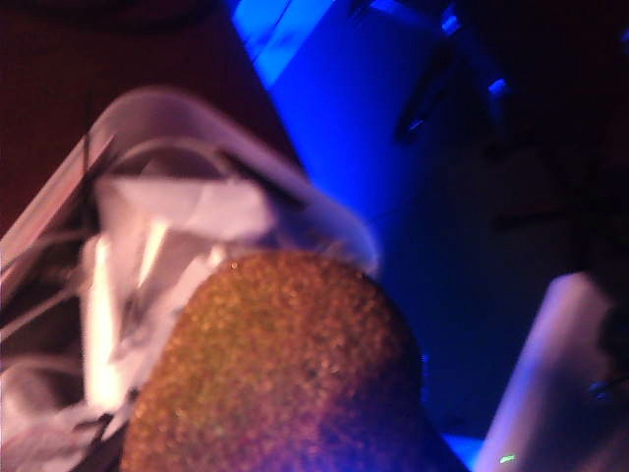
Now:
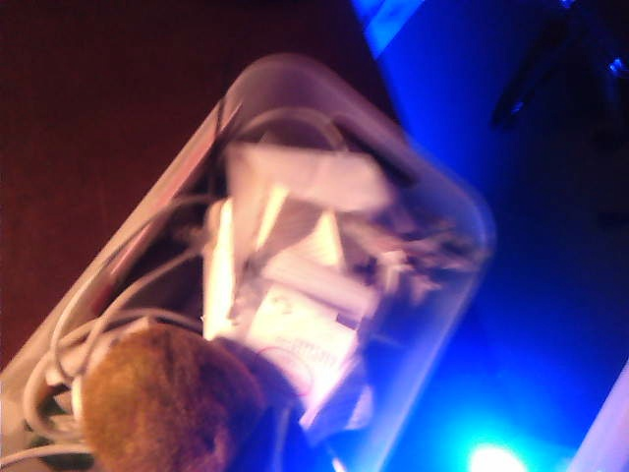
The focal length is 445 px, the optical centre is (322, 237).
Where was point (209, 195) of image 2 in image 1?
[84, 230]
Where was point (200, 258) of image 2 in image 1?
[77, 298]
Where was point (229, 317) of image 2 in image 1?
[112, 361]
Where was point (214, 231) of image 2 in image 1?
[90, 269]
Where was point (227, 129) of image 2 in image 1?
[101, 160]
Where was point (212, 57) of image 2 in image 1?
[89, 84]
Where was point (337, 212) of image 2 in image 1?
[221, 241]
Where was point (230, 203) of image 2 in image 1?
[105, 238]
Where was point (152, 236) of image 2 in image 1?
[18, 279]
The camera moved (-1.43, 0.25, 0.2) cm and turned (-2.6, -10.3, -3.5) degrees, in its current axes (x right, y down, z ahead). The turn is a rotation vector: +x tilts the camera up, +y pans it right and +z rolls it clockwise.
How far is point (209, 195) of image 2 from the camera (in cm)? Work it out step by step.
Same point in image 1: (84, 230)
Lens distortion: small
With the camera's turn undone = (84, 230) rotated by (2.6, 10.3, 3.5) degrees = (180, 200)
Shift in x = 180 - 209 = -29 px
Pixels from centre = 180 - 322 = -142 px
Depth = (focal length × move right - pixels from centre × move ahead) / shift = (445 × (-1.43) - (-142) × 0.2) / (-29) = (-636.35 - (-28.4)) / (-29) = -607.95 / (-29) = 21.0 cm
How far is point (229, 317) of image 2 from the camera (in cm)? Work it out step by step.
Same point in image 1: (112, 361)
Lens distortion: small
With the camera's turn undone = (112, 361) rotated by (2.6, 10.3, 3.5) degrees = (199, 323)
Shift in x = 199 - 229 = -30 px
Pixels from centre = 199 - 322 = -123 px
Depth = (focal length × move right - pixels from centre × move ahead) / shift = (445 × (-1.43) - (-123) × 0.2) / (-30) = (-636.35 - (-24.6)) / (-30) = -611.75 / (-30) = 20.4 cm
